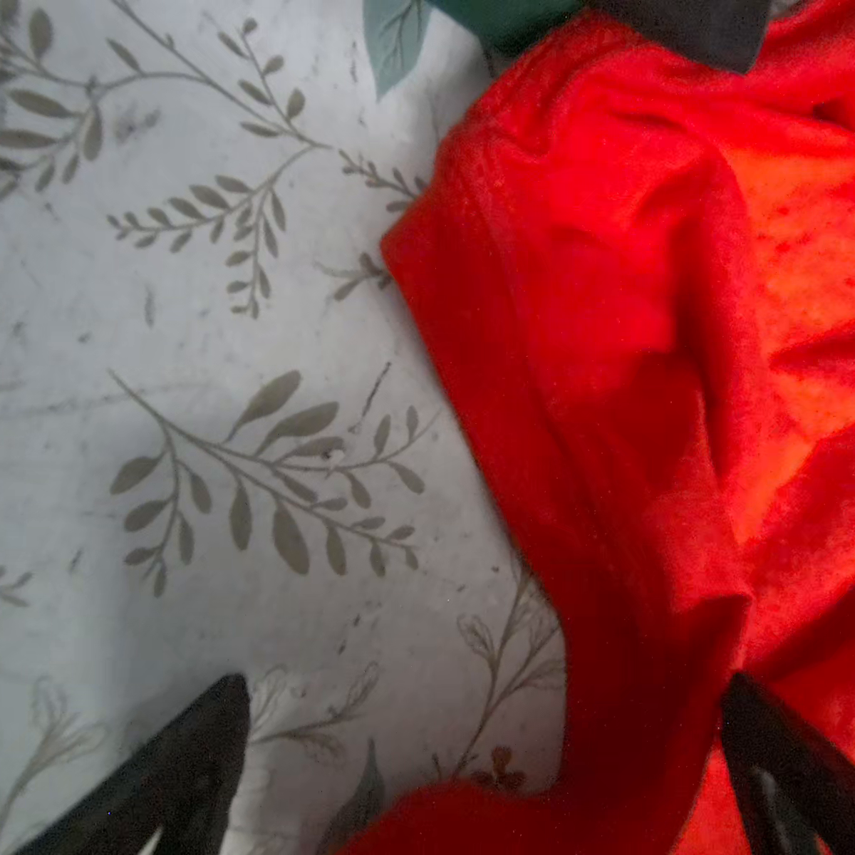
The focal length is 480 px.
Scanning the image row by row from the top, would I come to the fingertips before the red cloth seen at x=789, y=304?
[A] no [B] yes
[A] no

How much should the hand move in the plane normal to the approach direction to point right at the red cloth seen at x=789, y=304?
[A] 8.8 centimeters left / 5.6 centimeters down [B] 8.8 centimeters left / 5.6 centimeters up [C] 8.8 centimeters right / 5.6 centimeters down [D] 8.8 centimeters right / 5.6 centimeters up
[D] 8.8 centimeters right / 5.6 centimeters up

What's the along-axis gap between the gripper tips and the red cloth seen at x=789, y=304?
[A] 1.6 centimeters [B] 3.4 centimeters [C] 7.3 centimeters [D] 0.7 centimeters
[C] 7.3 centimeters

